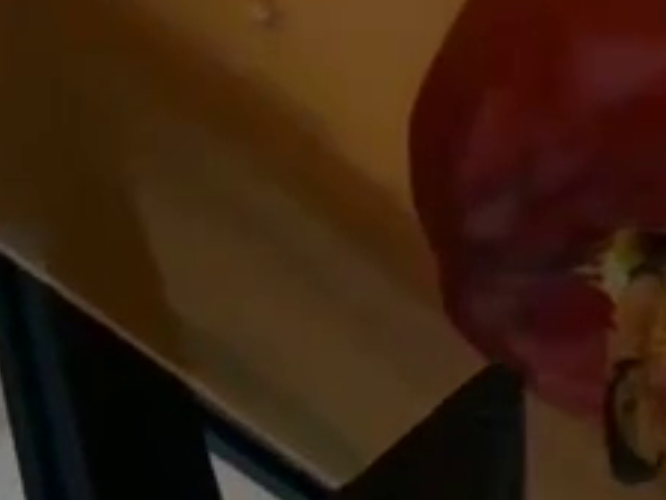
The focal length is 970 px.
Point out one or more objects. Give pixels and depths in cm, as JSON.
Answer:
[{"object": "stem hollow", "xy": [643, 278], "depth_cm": 10.5}]

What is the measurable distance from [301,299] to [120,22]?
0.063 metres

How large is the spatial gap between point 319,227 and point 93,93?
0.047m

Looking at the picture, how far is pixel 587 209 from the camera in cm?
10.5

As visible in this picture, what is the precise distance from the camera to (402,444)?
8.2 cm

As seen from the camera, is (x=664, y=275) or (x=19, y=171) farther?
(x=19, y=171)

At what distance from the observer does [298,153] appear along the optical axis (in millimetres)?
202

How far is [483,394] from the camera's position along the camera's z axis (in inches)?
3.65

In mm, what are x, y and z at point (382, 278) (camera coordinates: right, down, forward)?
(11, 6, 200)

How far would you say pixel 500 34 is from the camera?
0.108m

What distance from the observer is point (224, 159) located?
193 millimetres

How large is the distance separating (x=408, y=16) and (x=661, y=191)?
0.094 metres

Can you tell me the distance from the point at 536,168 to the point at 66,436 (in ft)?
0.298

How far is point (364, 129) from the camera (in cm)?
20.1

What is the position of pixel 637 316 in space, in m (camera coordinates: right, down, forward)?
(0.035, 0.008, 0.106)

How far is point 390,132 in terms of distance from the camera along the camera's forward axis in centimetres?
19.9

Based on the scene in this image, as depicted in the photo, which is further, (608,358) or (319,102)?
(319,102)

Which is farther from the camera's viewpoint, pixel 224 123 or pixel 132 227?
pixel 224 123
